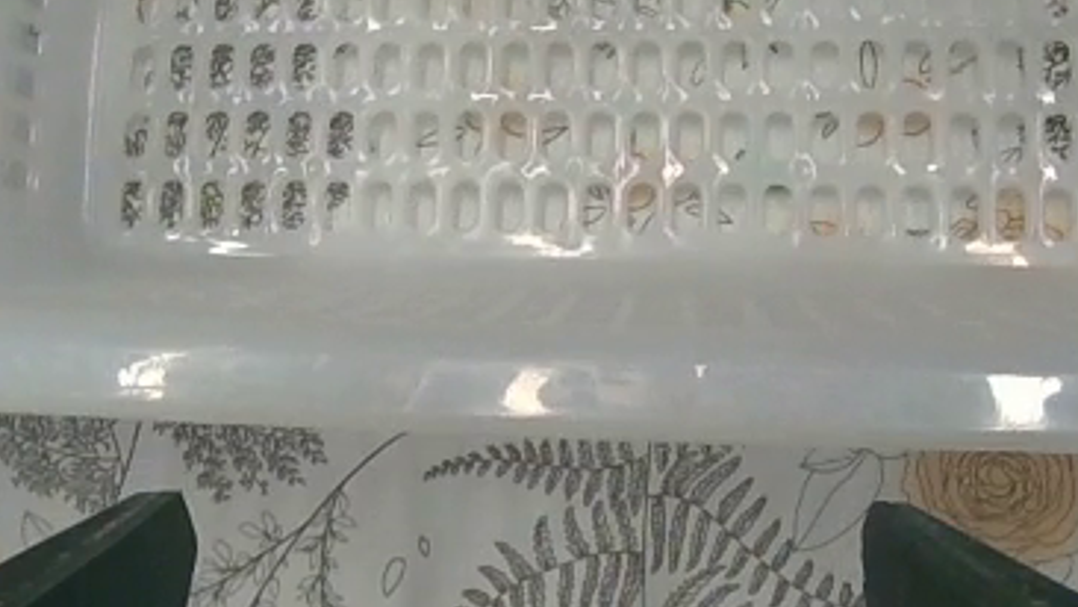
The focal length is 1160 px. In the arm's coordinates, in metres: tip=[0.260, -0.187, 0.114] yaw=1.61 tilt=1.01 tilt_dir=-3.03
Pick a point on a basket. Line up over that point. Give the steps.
Basket: at (802, 54)
Going straight down, the gripper lands at: (580, 532)
Error right in the image ≈ 0.049 m
Error up in the image ≈ 0.102 m
Image right, in the arm's axes = (cos(yaw), sin(yaw)) = (cos(1.61), sin(1.61)) = (-0.039, 0.999)
Image up, in the arm's axes = (-sin(yaw), cos(yaw)) = (-0.999, -0.039)
Move = error right × image right + error up × image up = 0.049 × (-0.039, 0.999) + 0.102 × (-0.999, -0.039) = (-0.104, 0.045) m
Goal = tip + move = (0.260, -0.187) + (-0.104, 0.045) = (0.156, -0.142) m
Distance to move = √((-0.104)² + 0.045²) = 0.113 m
Lined up already (within 0.02 m)? 0.113 ≥ 0.02, so no
